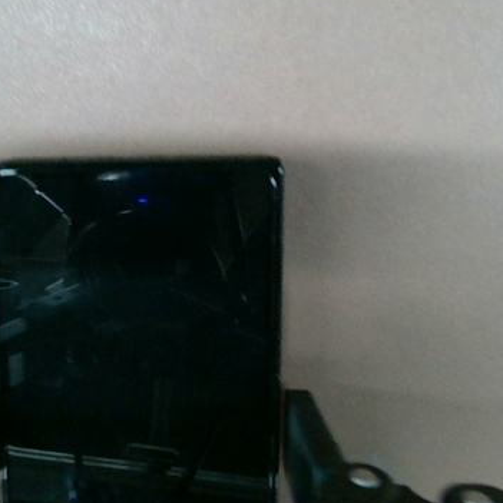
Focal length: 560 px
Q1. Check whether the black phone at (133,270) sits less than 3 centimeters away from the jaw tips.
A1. No.

